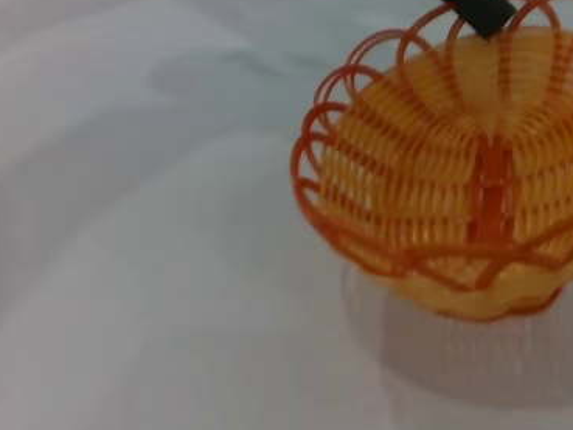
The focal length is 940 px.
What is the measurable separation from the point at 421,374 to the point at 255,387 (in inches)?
2.19

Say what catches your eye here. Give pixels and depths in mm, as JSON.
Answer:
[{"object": "basket", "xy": [488, 177], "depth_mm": 375}]

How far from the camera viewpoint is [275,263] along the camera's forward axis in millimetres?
373

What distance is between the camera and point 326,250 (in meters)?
0.376

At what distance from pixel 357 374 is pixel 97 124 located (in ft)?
0.724

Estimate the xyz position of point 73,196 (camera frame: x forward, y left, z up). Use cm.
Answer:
(42.5, 9.3, 0.8)

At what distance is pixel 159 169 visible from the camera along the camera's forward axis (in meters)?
0.437

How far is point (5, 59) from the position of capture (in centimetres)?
54.9

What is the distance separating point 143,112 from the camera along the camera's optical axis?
484 mm

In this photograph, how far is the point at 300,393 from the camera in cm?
31.4

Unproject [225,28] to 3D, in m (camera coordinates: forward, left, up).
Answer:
(0.562, 0.036, 0.111)

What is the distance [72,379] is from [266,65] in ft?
0.781

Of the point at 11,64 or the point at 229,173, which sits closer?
the point at 229,173

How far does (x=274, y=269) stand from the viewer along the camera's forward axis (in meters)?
0.369

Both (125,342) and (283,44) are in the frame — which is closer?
(125,342)

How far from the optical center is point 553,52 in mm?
384

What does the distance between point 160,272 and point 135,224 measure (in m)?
0.037

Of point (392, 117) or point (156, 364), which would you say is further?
point (392, 117)
